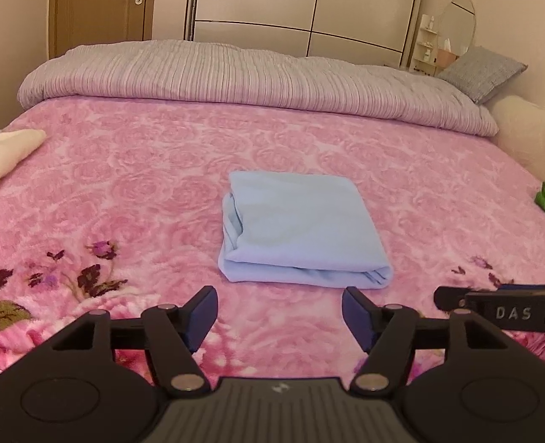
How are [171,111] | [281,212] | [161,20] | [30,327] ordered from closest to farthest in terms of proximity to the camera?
[30,327] < [281,212] < [171,111] < [161,20]

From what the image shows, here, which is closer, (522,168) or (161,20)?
(522,168)

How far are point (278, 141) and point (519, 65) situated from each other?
124.2cm

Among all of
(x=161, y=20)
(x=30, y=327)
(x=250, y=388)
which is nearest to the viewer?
(x=250, y=388)

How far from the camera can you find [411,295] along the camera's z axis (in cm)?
40.4

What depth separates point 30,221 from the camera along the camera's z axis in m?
0.40

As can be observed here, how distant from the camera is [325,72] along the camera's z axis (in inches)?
42.25

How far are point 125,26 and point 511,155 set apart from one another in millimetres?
2517

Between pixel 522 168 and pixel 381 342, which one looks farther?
pixel 522 168

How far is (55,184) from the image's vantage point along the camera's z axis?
0.50 m

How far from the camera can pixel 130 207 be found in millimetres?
479

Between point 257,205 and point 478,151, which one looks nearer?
point 257,205

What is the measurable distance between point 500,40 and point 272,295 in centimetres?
175.8

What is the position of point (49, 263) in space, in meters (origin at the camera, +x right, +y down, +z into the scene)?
(-0.295, 0.053, 0.345)

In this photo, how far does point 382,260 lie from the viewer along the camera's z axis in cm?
40.9

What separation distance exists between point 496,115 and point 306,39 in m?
1.38

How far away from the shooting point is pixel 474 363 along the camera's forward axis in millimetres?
61

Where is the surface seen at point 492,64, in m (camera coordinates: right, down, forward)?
(1.035, -0.757, 1.113)

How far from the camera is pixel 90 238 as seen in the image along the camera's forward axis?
0.40m

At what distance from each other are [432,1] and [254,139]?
6.334ft

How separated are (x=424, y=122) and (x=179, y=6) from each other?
5.777 feet

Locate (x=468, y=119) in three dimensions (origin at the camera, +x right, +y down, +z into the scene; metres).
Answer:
(0.820, -0.438, 1.115)

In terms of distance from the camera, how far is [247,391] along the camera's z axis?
0.199 feet
